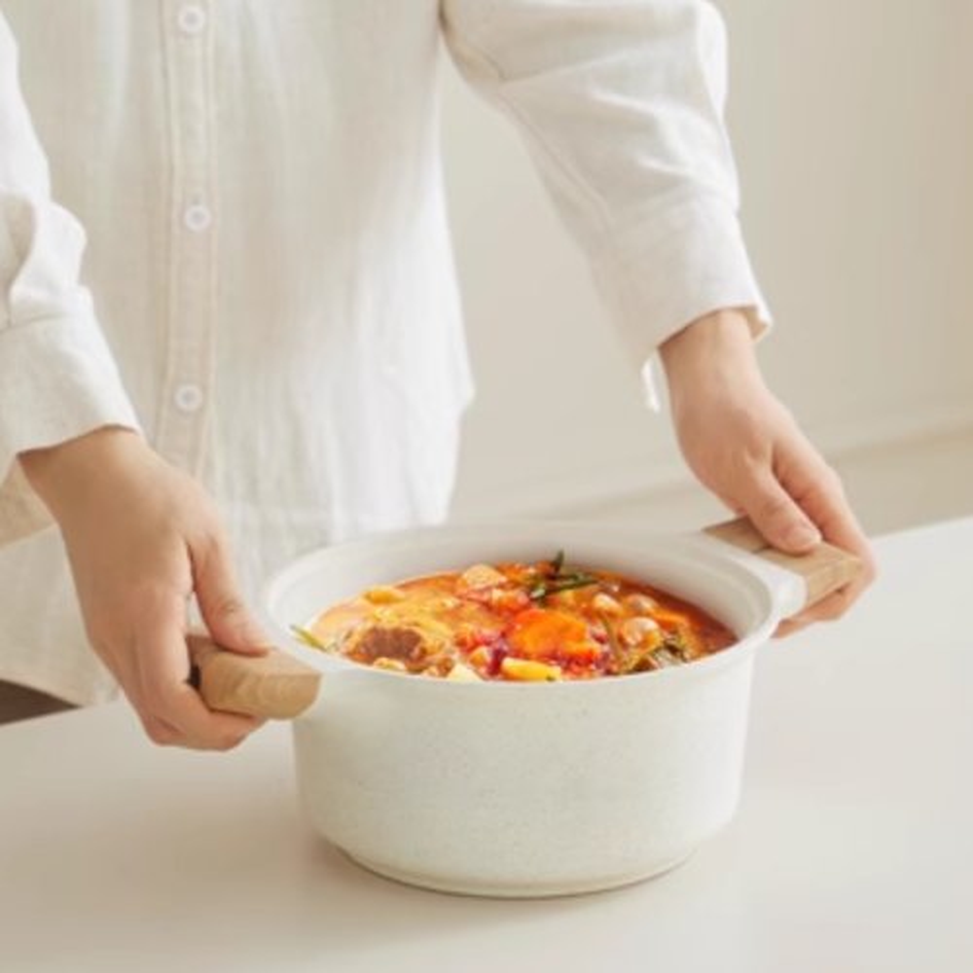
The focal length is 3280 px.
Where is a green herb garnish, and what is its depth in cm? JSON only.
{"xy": [557, 580], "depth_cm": 158.1}
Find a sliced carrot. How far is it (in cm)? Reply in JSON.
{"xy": [545, 633], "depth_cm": 148.9}
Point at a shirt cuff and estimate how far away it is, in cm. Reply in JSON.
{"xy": [678, 279], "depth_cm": 177.5}
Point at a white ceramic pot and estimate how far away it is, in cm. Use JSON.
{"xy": [524, 740], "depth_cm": 140.4}
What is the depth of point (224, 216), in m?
1.871
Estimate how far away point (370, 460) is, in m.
1.975
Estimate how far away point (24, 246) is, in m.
1.548
